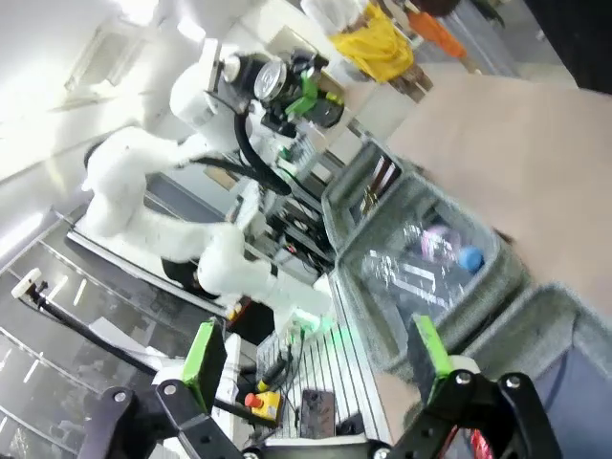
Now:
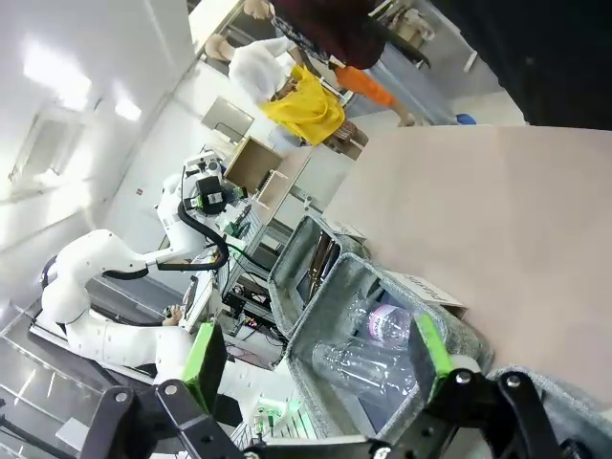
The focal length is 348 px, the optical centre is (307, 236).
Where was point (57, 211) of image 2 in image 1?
[110, 121]
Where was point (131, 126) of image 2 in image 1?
[193, 46]
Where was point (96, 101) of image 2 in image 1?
[160, 18]
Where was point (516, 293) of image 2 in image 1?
[561, 233]
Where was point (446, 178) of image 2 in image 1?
[509, 124]
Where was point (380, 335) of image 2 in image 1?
[431, 253]
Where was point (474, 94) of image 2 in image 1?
[543, 62]
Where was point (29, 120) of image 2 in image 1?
[91, 32]
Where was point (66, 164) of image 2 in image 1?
[123, 77]
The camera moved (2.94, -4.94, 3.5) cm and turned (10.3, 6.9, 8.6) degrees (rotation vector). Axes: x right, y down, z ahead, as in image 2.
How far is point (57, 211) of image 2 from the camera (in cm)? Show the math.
In image 1: (110, 121)
Lens distortion: too large to triangulate
Depth ≈ 305.8 cm
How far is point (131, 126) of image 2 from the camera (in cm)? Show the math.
In image 1: (193, 46)
Lens distortion: too large to triangulate
Depth ≈ 396.3 cm
